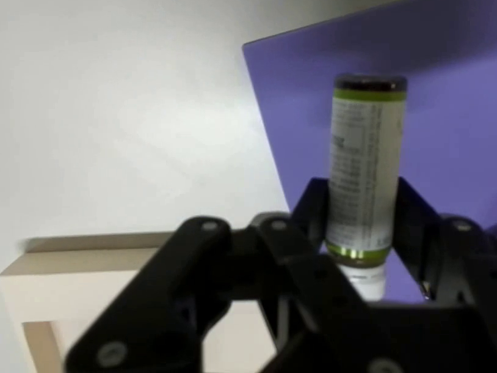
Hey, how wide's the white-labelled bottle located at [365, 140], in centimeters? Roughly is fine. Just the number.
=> 2
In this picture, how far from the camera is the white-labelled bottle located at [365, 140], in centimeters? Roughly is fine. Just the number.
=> 15
